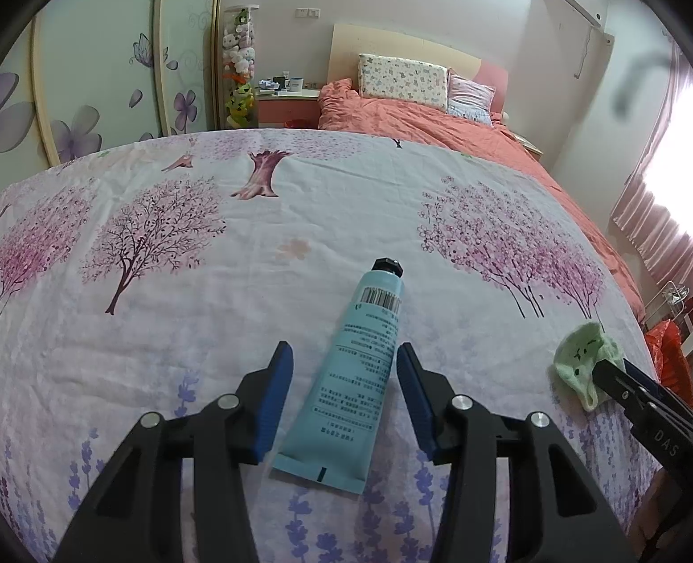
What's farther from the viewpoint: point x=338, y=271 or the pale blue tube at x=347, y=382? point x=338, y=271
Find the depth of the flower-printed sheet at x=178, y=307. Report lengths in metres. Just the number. 0.132
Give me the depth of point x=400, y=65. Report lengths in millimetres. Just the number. 1434
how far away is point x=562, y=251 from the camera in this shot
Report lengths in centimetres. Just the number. 23.3
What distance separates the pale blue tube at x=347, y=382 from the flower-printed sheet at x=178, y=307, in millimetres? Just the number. 101
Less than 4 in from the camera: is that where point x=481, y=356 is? no
